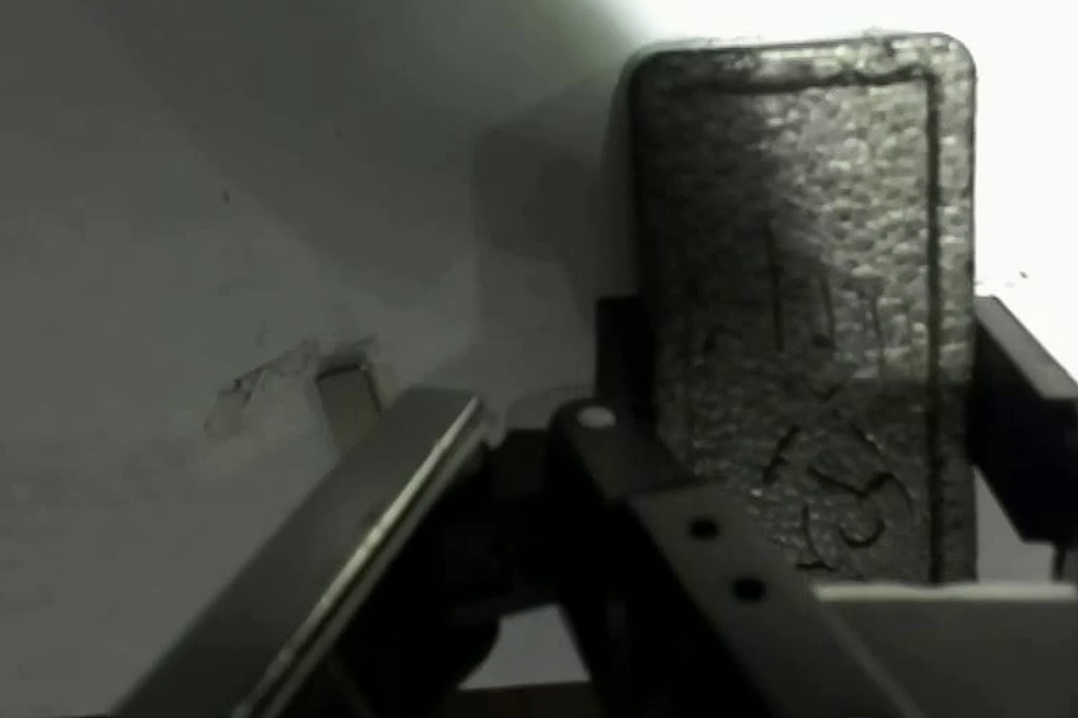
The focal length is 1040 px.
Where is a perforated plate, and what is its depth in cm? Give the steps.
Location: (799, 138)
Edge pixels: (651, 309), (972, 308)
Apparent span = sqrt((972 - 651)**2 + (309 - 308)**2) = 321 px
Physical span ~ 4.6 cm
Distance = focal length * physical span / apparent span = 1040 * 4.6 / 321 = 14.9 cm
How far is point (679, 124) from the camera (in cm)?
15.0
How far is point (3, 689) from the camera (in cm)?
20.3
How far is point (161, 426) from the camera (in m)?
0.195
